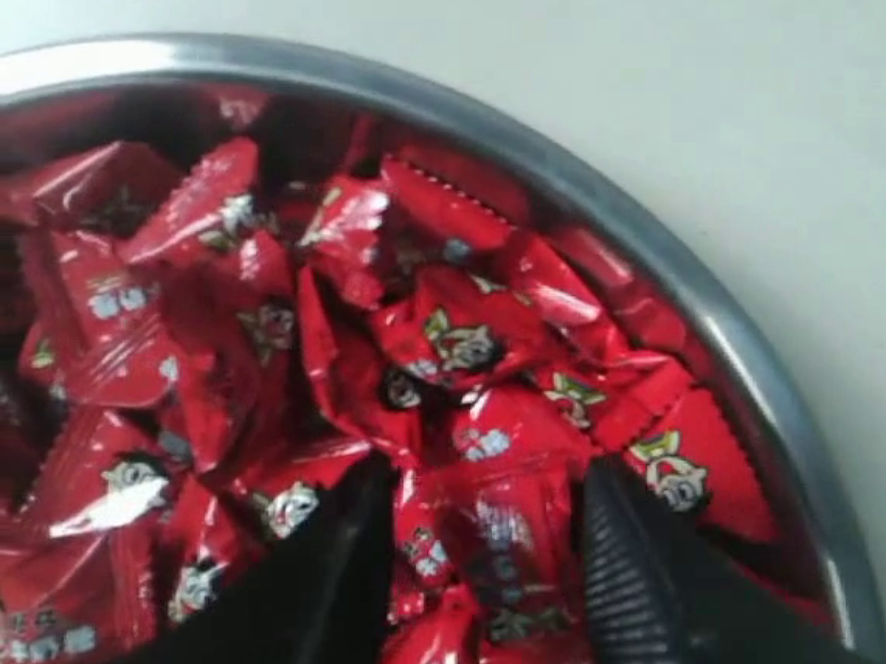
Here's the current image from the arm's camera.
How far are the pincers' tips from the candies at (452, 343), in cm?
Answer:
Around 3.0 centimetres, I'd say.
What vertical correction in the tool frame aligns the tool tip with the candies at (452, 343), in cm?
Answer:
Move the gripper 2.0 centimetres up.
